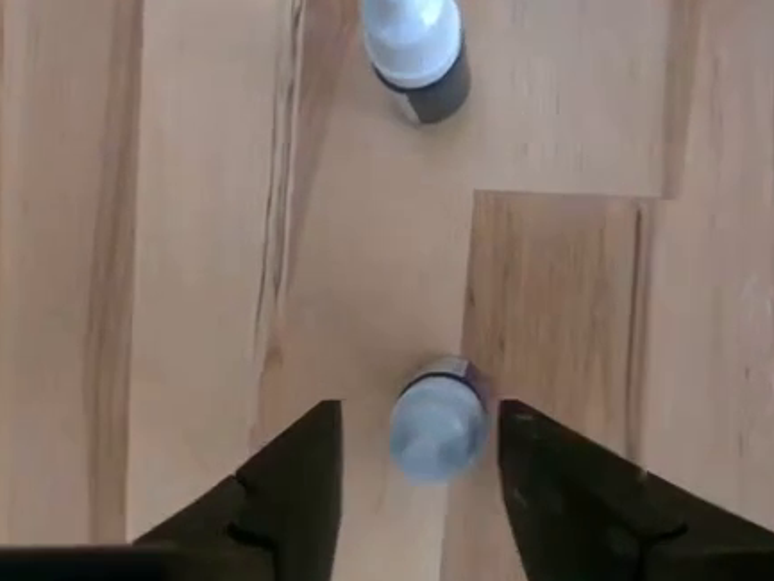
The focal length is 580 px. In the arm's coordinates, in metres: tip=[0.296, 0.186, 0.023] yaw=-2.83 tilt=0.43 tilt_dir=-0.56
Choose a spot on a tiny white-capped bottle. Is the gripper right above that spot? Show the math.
Tiny white-capped bottle: pixel (438, 438)
Spot straight below the gripper: (421, 422)
Error right in the picture ≈ 0.004 m
Error up in the picture ≈ -0.001 m
Picture right, in the arm's axes = (cos(yaw), sin(yaw)) = (cos(-2.83), sin(-2.83)) = (-0.952, -0.307)
Picture up, in the arm's axes = (-sin(yaw), cos(yaw)) = (0.307, -0.952)
Move = error right · picture right + error up · picture up = 0.004 · (-0.952, -0.307) + (-0.001) · (0.307, -0.952) = (-0.004, 0.000) m
New position = tip + move = (0.296, 0.186) + (-0.004, 0.000) = (0.292, 0.186) m
Distance to move = √((-0.004)² + 0.000²) = 0.004 m
Lined up (within 0.02 m)? 0.004 < 0.02, so yes
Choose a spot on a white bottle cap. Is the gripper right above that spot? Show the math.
White bottle cap: pixel (403, 59)
Spot straight below the gripper: (421, 422)
Error right in the picture ≈ -0.003 m
Error up in the picture ≈ 0.064 m
Picture right, in the arm's axes = (cos(yaw), sin(yaw)) = (cos(-2.83), sin(-2.83)) = (-0.952, -0.307)
Picture up, in the arm's axes = (-sin(yaw), cos(yaw)) = (0.307, -0.952)
Move = error right · picture right + error up · picture up = -0.003 · (-0.952, -0.307) + 0.064 · (0.307, -0.952) = (0.023, -0.060) m
New position = tip + move = (0.296, 0.186) + (0.023, -0.060) = (0.319, 0.126) m
Distance to move = √(0.023² + (-0.060)²) = 0.064 m
Lined up (within 0.02 m)? 0.064 ≥ 0.02, so no
